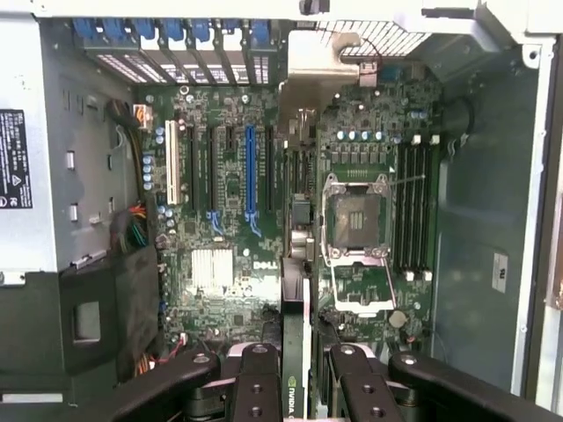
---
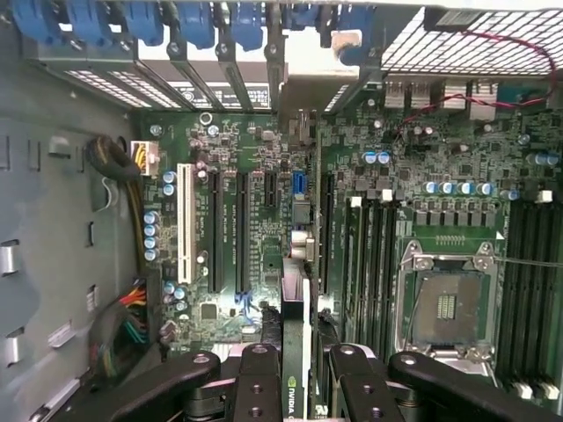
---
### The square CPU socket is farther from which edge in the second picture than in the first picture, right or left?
left

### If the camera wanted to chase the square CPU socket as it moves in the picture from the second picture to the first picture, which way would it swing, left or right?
left

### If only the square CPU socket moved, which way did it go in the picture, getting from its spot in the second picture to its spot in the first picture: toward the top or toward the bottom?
toward the top

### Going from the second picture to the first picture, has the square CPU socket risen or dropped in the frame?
risen

